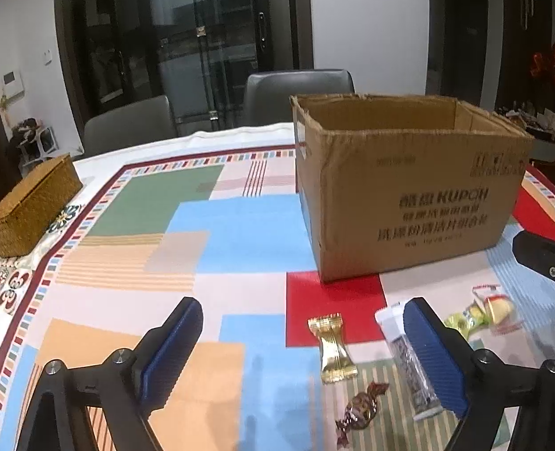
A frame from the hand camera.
1. What distance is the open cardboard box at [404, 190] from the camera at? Round it. (Use "NOT_FOUND" if it's out of view.)
0.20 metres
2. Do you see a green packet anywhere? (Y/N)
Y
3. What's the depth of the brown twisted candy in this frame? Round it. (Use "NOT_FOUND" if it's out of view.)
0.15 metres
4. Not the pixel distance, the real one: how far is the spot at pixel [116, 34] from the spot at pixel [288, 376]? Round it.
1.91 metres
